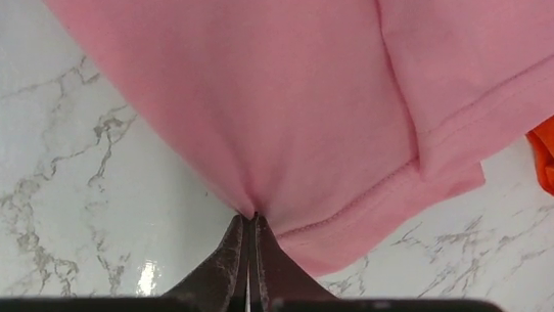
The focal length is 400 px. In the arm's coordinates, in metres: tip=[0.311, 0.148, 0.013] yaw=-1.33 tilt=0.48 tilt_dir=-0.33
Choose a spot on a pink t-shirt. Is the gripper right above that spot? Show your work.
Pink t-shirt: at (335, 70)
Going straight down, the gripper lands at: (246, 219)
Gap right in the image ≈ 0.029 m
Gap up in the image ≈ 0.056 m
Image right, in the arm's axes = (cos(yaw), sin(yaw)) = (cos(-1.33), sin(-1.33)) = (0.238, -0.971)
Image up, in the arm's axes = (-sin(yaw), cos(yaw)) = (0.971, 0.238)
Move = gap right * image right + gap up * image up = 0.029 * (0.238, -0.971) + 0.056 * (0.971, 0.238) = (0.061, -0.015) m
Target = tip + move = (0.311, 0.148) + (0.061, -0.015) = (0.372, 0.133) m
Length of the move = sqrt(0.061^2 + (-0.015)^2) = 0.063 m
Lined up (within 0.02 m)? 0.063 >= 0.02, so no
